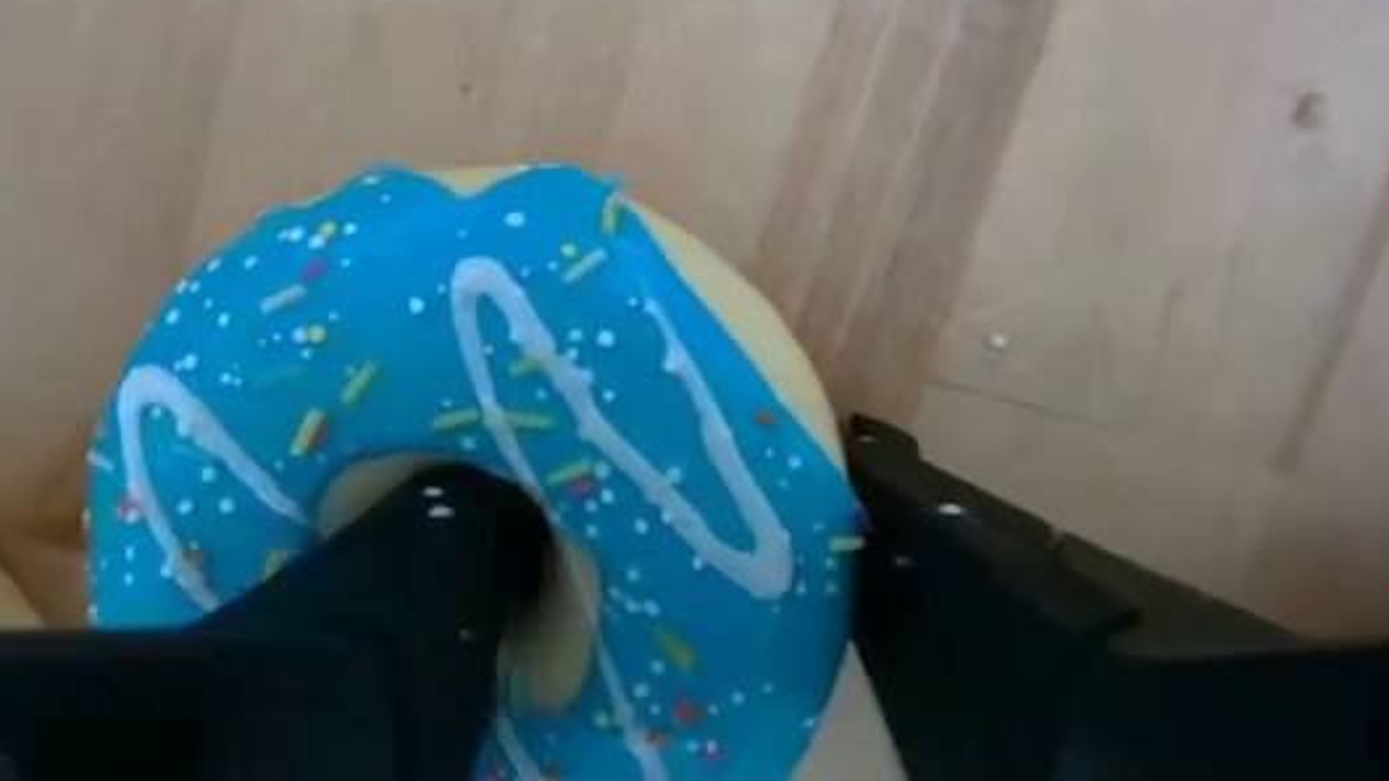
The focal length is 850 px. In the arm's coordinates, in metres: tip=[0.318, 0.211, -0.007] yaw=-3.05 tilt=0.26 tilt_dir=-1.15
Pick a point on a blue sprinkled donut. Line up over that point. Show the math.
Blue sprinkled donut: at (503, 440)
Spot straight below the gripper: (666, 454)
Gap right in the picture ≈ -0.015 m
Gap up in the picture ≈ 0.009 m
Picture right, in the arm's axes = (cos(yaw), sin(yaw)) = (cos(-3.05), sin(-3.05)) = (-0.996, -0.091)
Picture up, in the arm's axes = (-sin(yaw), cos(yaw)) = (0.091, -0.996)
Move = gap right × picture right + gap up × picture up = -0.015 × (-0.996, -0.091) + 0.009 × (0.091, -0.996) = (0.016, -0.008) m
Goal = tip + move = (0.318, 0.211) + (0.016, -0.008) = (0.334, 0.203) m
Distance to move = √(0.016² + (-0.008)²) = 0.018 m
Already lined up (within 0.02 m)? 0.018 < 0.02, so yes
